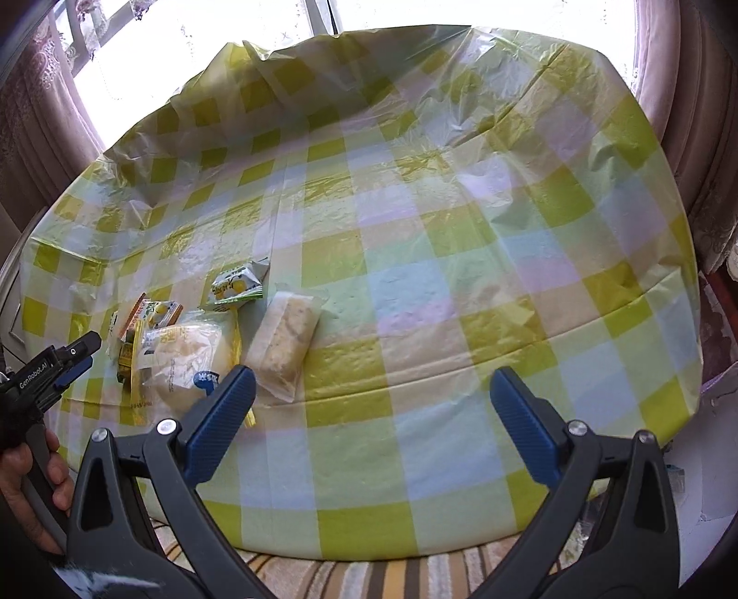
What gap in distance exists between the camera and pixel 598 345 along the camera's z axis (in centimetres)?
15.3

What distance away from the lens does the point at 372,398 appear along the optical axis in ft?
0.554

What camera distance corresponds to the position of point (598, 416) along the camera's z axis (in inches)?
4.97

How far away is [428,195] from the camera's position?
27.0 centimetres

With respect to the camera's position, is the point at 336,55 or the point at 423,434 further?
the point at 336,55

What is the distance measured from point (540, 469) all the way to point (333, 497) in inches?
4.95

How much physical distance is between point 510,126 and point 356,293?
25.7 centimetres

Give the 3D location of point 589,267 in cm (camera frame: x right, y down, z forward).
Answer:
(18.0, -1.6, 18.6)

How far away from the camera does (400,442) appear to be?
0.150 meters

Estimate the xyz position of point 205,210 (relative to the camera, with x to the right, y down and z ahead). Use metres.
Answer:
(-0.243, -0.112, 0.351)

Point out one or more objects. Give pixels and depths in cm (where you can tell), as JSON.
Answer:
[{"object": "striped fabric", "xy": [323, 572]}, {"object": "green-and-white packet", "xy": [238, 286], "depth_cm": 20.6}, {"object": "bag", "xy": [194, 364], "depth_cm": 15.6}]

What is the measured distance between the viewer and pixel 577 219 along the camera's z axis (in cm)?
20.6

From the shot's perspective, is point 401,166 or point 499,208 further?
point 401,166

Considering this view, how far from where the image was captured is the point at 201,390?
0.483ft

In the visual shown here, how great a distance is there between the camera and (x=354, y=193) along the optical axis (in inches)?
11.58

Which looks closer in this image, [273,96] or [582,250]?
[582,250]

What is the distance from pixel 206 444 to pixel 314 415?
11.1 centimetres

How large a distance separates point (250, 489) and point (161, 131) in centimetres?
61.2
